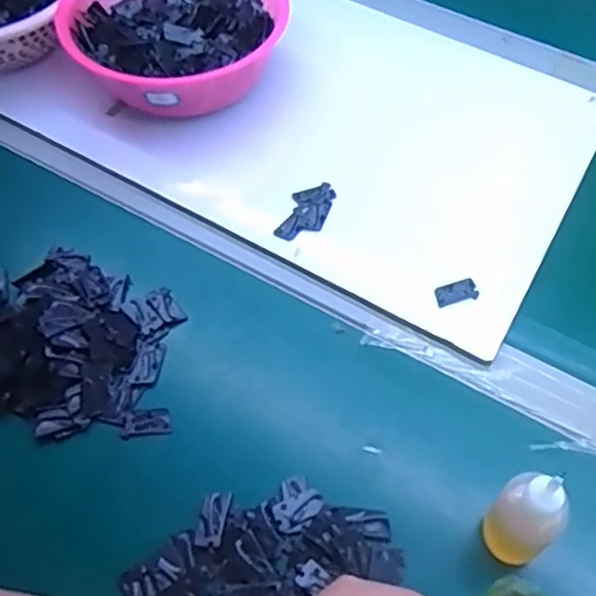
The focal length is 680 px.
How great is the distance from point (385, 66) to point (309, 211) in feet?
0.497

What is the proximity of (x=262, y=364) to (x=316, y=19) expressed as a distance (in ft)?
0.998

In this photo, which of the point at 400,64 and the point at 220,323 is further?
the point at 400,64

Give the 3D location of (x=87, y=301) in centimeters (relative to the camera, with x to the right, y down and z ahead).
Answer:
(-15.2, 0.1, 51.5)

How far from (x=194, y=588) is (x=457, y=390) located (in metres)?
0.211

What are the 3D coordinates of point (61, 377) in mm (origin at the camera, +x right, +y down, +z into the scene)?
(-157, 52, 481)

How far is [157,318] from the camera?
20.41 inches

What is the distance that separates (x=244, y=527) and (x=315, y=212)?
9.56 inches

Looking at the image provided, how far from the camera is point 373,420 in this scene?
1.567ft

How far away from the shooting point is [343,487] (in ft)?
1.488

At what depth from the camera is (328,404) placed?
48.2 centimetres

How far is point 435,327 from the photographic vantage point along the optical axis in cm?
50.8

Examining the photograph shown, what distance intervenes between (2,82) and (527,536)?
0.570 m

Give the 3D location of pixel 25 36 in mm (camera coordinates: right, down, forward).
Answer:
(-233, -225, 589)

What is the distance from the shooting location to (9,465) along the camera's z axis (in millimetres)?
479

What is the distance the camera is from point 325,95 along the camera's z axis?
0.588m

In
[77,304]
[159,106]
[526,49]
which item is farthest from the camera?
[526,49]

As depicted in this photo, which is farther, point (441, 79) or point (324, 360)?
point (441, 79)

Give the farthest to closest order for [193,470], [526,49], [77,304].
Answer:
1. [526,49]
2. [77,304]
3. [193,470]

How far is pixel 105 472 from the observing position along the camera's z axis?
472 millimetres

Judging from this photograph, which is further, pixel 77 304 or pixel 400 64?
pixel 400 64

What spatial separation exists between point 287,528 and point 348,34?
402 mm

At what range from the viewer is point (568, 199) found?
553 mm
